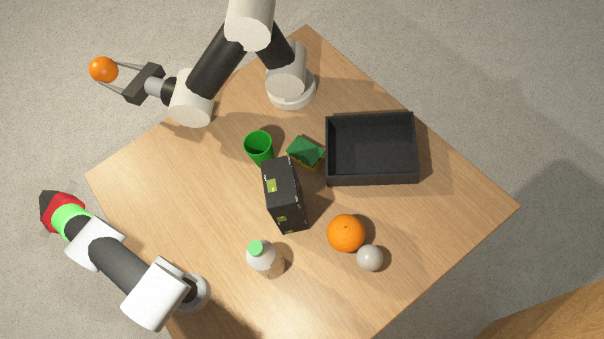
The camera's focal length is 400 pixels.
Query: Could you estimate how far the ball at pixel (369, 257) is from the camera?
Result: 827 millimeters
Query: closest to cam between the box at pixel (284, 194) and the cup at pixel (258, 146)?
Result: the box
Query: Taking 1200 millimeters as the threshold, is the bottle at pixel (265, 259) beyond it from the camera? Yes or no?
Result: no
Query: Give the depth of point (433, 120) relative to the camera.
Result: 1996 millimeters
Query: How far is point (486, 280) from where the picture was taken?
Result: 1630 millimeters
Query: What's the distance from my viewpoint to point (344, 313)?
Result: 839 millimeters
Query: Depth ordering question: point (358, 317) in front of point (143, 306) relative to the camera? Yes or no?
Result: no
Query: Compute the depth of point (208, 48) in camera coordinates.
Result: 914 millimeters
